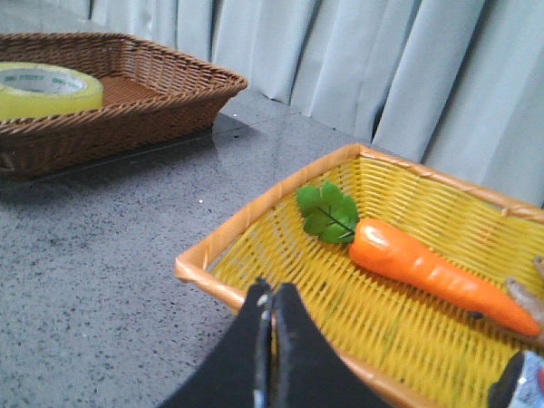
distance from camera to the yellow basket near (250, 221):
287 millimetres.
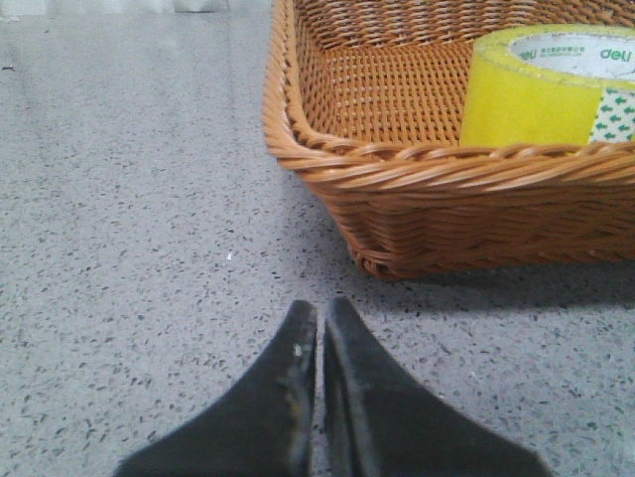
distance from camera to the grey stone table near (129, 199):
252 millimetres.
